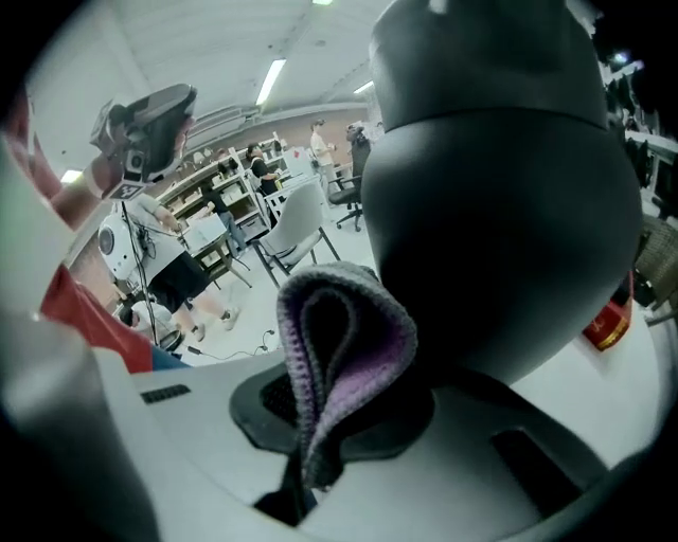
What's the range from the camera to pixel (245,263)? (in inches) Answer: 98.2 inches.
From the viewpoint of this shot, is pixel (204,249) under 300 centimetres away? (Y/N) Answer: Y.
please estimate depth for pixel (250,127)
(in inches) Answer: 111.3 inches.
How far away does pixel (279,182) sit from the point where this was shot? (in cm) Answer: 216.4 centimetres.
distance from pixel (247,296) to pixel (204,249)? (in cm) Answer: 69.9 centimetres.
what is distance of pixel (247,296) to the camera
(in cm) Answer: 167.1 centimetres.
